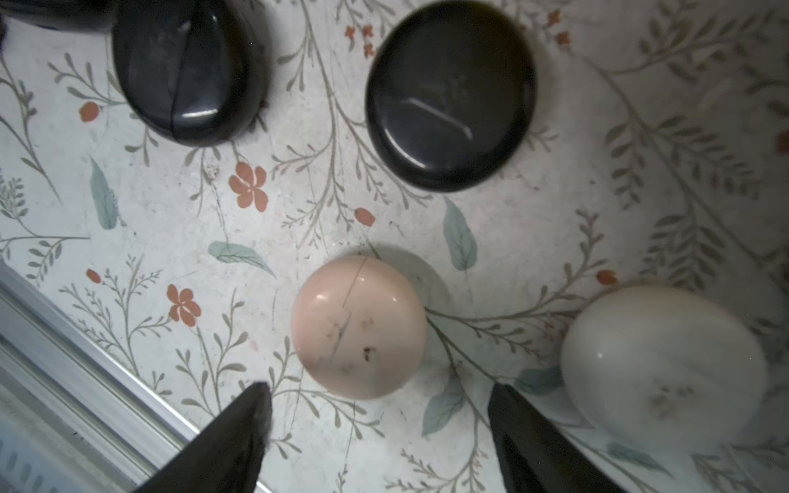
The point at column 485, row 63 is twenty millimetres above the table.
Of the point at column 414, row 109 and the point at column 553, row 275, the point at column 553, row 275 is lower.
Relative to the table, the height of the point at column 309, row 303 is twenty millimetres.
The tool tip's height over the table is twenty-one millimetres.
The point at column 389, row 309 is nineteen millimetres above the table.
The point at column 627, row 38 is zero millimetres above the table.
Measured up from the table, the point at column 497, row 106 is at twenty millimetres.
